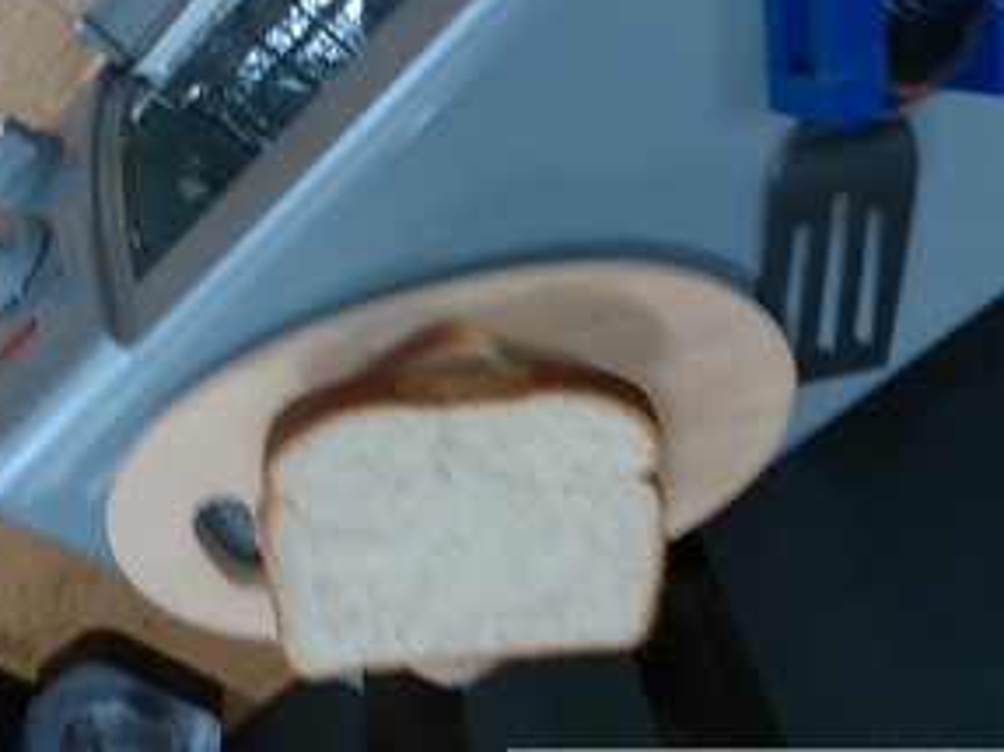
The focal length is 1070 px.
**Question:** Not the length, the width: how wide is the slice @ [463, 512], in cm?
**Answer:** Approximately 10.1 cm.

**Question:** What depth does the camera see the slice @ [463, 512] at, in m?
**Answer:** Maybe 0.270 m.

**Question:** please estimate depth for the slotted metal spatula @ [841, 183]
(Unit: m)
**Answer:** Roughly 0.293 m from the viewpoint.

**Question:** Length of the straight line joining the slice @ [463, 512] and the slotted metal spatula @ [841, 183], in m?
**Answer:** It comes to 0.136 m.

